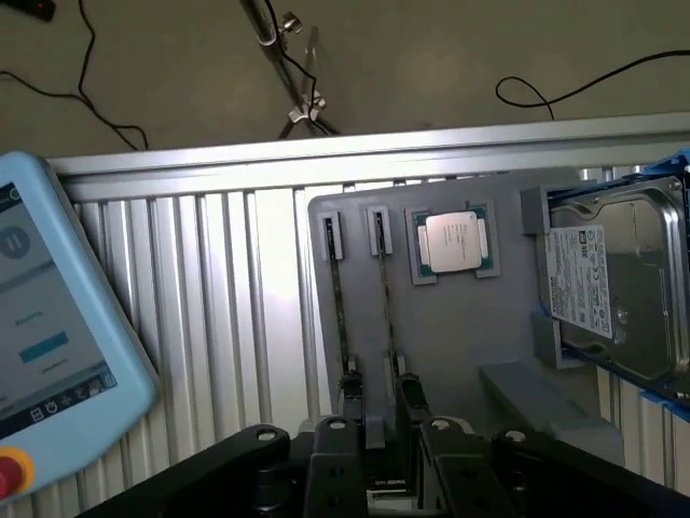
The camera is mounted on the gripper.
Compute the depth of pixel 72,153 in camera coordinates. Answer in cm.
118.6 cm, roughly.
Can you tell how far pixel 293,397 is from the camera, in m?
That's 0.341 m.
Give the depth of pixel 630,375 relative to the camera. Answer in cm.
Estimated at 21.3 cm.
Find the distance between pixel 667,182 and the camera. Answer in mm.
Its depth is about 177 mm.
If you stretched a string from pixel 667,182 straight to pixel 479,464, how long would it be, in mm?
I'd say 161 mm.
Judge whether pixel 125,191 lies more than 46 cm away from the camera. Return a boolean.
False
